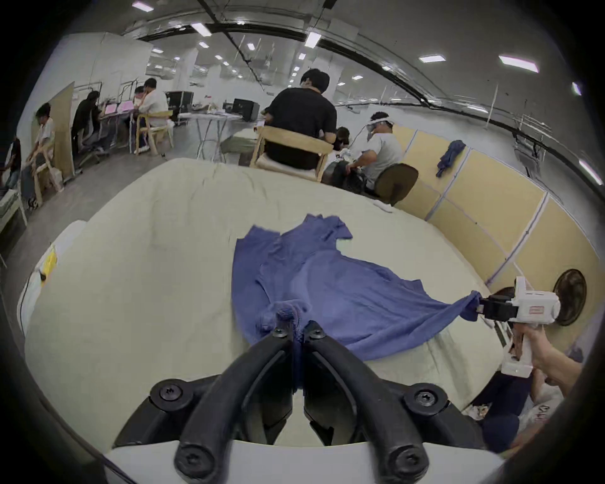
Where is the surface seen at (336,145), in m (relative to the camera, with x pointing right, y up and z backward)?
(0.601, 1.772, -2.899)

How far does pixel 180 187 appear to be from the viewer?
0.54 meters

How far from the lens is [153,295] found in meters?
0.25

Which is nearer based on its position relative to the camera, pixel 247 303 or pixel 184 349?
pixel 184 349

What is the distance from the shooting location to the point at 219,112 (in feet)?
3.79

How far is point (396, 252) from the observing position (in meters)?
0.65

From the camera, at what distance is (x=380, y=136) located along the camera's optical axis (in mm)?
1313

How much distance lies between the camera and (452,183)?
140.3cm

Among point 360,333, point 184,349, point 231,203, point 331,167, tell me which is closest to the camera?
point 184,349

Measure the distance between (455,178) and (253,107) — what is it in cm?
840.3

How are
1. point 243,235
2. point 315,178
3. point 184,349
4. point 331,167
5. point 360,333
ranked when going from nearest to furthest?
point 184,349, point 360,333, point 243,235, point 315,178, point 331,167

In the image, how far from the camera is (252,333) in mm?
265

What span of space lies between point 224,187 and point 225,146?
4.296ft

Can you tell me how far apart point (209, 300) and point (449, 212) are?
2077mm

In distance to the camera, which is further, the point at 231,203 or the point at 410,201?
the point at 410,201

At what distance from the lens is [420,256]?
0.70 metres

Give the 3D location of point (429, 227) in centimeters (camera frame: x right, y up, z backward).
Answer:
(98.2, 12.5, -116.8)

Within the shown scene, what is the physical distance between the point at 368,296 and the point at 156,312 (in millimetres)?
442

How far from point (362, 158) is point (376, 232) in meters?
0.99

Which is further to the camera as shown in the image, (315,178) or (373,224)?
(315,178)

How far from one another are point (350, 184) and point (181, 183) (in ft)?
4.92

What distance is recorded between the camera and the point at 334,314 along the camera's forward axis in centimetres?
32.2

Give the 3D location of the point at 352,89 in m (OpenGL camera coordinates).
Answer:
(2.095, 6.495, -5.547)
